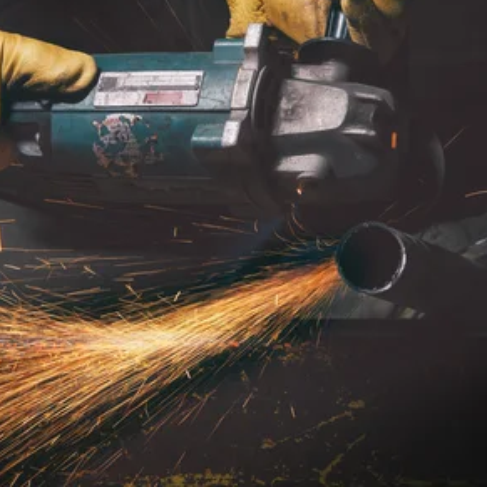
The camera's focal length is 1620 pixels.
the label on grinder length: 0.10 m
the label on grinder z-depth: 1.48 m
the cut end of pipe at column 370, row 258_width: 0.06 m
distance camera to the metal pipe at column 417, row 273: 1.33 m
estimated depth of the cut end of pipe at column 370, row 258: 1.37 m
